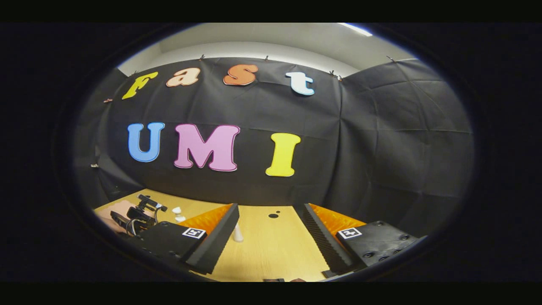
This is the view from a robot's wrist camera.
Q1. quick check: the wooden worktop located at (271, 253) or pixel (313, 150) closer to cam?
A) pixel (313, 150)
B) the wooden worktop located at (271, 253)
A1. B)

Q2. Which is closer to the camera if you compare pixel (266, 70) and the white tube located at (237, 233)?
A) the white tube located at (237, 233)
B) pixel (266, 70)
A2. A)

Q3. How far back from the lens is pixel (355, 167)?
A) 67.0 centimeters
B) 22.8 centimeters
C) 46.8 centimeters
D) 32.7 centimeters
A3. A)

Q4. Camera distance of pixel (357, 102)?
A) 62.2 centimeters
B) 118.1 centimeters
A4. A)

Q5. Which is at less depth: pixel (188, 114) or pixel (213, 234)?
A) pixel (188, 114)
B) pixel (213, 234)
A5. B)

